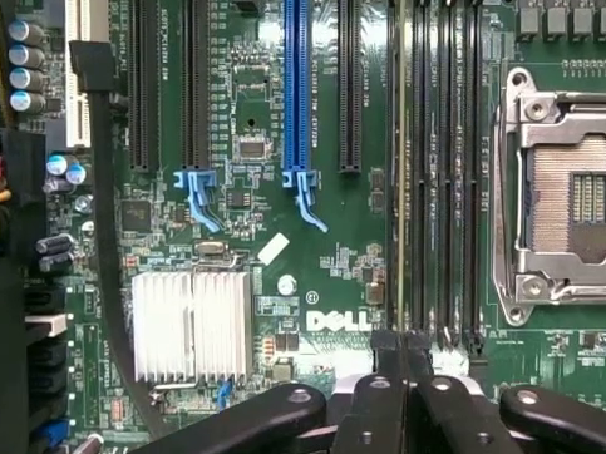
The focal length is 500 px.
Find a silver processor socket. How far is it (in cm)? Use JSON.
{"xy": [591, 197], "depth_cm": 19.7}
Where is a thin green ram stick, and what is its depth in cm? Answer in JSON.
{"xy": [403, 158], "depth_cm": 19.6}
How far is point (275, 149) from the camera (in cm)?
19.9
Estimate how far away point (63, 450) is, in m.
0.201
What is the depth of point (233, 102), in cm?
19.9
